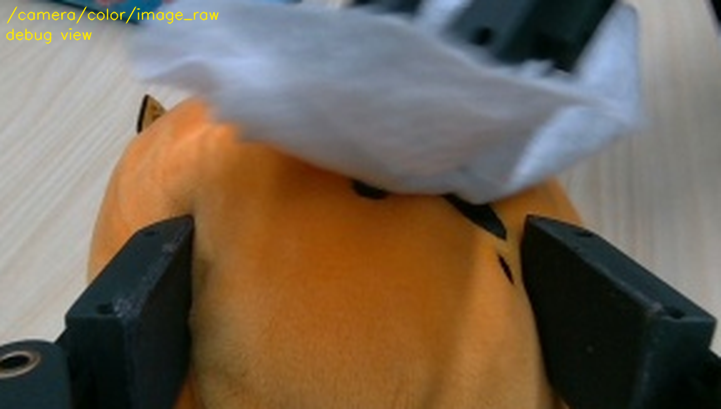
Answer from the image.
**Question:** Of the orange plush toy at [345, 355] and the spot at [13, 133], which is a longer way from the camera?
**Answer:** the spot at [13, 133]

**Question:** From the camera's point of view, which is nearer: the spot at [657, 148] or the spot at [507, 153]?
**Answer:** the spot at [507, 153]

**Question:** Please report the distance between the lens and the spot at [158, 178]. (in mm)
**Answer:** approximately 91 millimeters

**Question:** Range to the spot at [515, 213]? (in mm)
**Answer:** approximately 97 millimeters

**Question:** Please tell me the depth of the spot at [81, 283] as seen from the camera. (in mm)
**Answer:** approximately 195 millimeters

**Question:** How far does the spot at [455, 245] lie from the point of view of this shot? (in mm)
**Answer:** approximately 83 millimeters

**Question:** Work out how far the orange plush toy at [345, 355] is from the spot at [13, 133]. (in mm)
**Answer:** approximately 260 millimeters

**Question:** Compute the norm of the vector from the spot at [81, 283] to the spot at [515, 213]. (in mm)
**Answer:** approximately 167 millimeters

